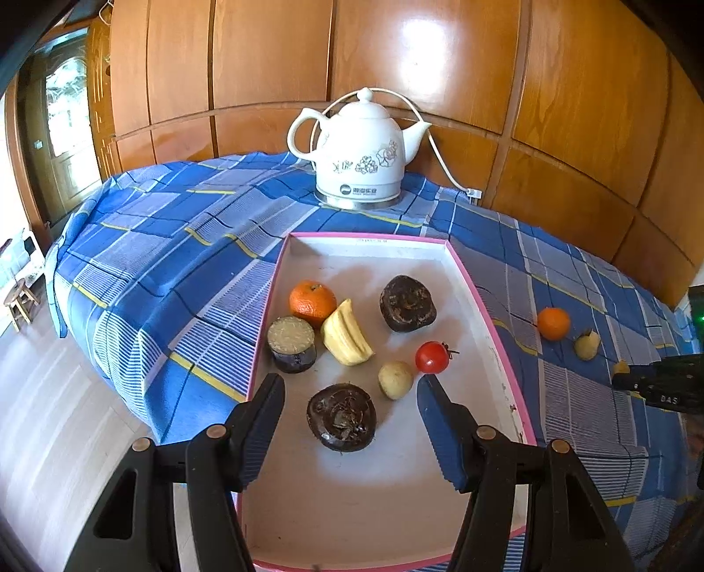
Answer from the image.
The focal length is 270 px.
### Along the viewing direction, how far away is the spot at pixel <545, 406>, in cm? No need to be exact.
About 19 cm.

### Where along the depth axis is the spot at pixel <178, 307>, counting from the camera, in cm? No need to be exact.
Its depth is about 22 cm.

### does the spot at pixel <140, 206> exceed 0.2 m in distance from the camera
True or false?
True

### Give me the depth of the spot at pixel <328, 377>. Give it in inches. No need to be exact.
Its depth is about 8 in.

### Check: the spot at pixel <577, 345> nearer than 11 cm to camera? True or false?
False

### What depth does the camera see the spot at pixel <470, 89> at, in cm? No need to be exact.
Roughly 36 cm.

